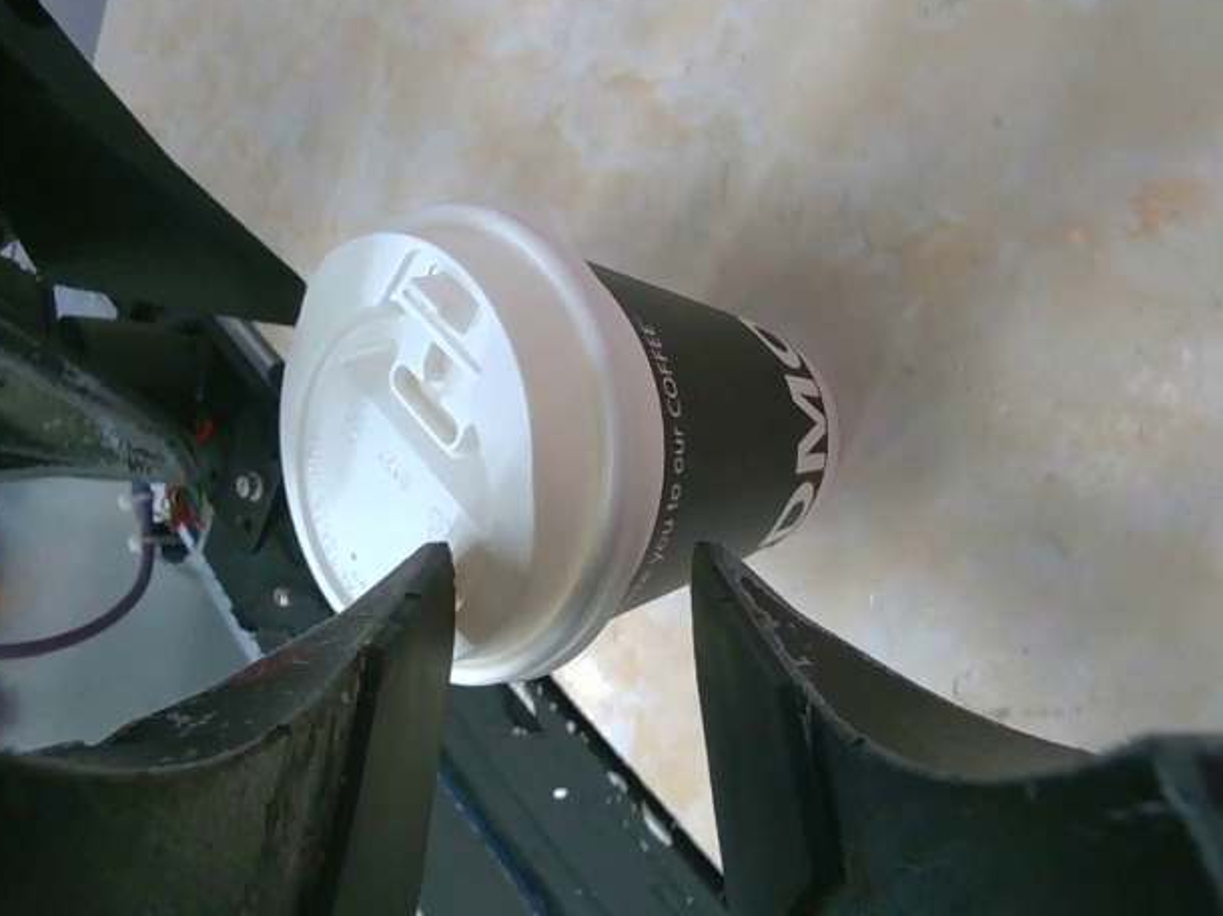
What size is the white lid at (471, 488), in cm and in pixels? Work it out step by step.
Actual size ≈ 8.1 cm
Edge pixels: (471, 209), (471, 682)
Size in the image = 682 − 209 = 473 px
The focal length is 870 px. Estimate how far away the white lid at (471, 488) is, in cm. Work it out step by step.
Distance = focal length × actual size ÷ size in the image = 870 × 8.1 ÷ 473 = 14.9 cm
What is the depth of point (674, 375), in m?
0.15
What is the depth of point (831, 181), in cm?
23.1
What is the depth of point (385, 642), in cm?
9.8
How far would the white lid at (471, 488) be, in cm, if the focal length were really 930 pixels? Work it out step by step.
Distance = focal length × actual size ÷ size in the image = 930 × 8.1 ÷ 473 = 15.9 cm
